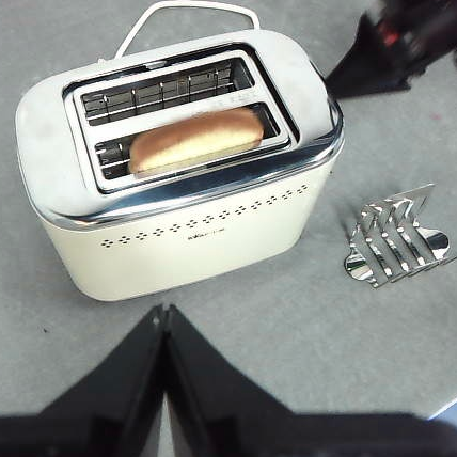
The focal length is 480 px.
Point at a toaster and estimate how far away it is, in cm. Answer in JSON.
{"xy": [132, 235], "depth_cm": 36.6}
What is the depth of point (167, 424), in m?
0.439
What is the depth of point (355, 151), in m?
0.580
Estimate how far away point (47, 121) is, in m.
0.385
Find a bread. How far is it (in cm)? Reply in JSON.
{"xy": [200, 139], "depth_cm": 35.5}
